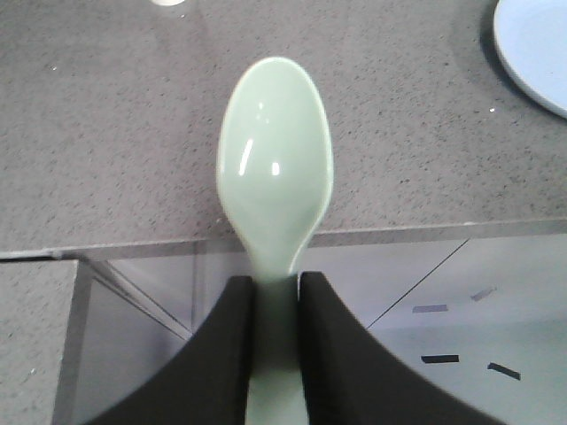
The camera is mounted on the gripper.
What distance separates the plate seen at (540, 49) from the camera?
A: 5.0 inches B: 19.0 inches C: 36.9 inches D: 9.8 inches
B
What distance separates the mint-green spoon seen at (275, 159) from the camera?
A: 0.7 inches B: 3.0 inches C: 1.4 inches D: 6.3 inches
D
What distance separates the point at (265, 192) from the camera?
A: 3.0 inches B: 11.6 inches C: 5.9 inches
C
What distance separates the point at (41, 269) from the camera?
A: 28.4 inches B: 15.6 inches C: 8.5 inches
B
What distance separates the point at (303, 328) from the camera?
A: 4.1 inches B: 2.2 inches
A
What distance separates the point at (115, 101) from the camera?
A: 11.0 inches B: 18.4 inches C: 51.2 inches D: 30.6 inches
B
Need depth of the point at (30, 209) from the camera.
A: 9.6 inches B: 16.2 inches
B
closest to cam between the point at (197, 23) and the point at (322, 311)?
A: the point at (197, 23) B: the point at (322, 311)
B
